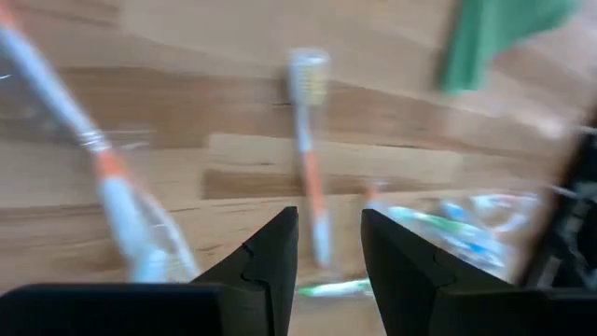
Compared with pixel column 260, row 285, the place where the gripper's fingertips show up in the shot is higher.
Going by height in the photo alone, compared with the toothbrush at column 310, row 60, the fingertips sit lower.
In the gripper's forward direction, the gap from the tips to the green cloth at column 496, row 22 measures 195 millimetres.
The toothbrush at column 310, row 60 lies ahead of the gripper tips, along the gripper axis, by 114 millimetres.
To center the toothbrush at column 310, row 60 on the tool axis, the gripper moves 4 millimetres left and 56 millimetres up.
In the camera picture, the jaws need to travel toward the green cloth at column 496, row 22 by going up.
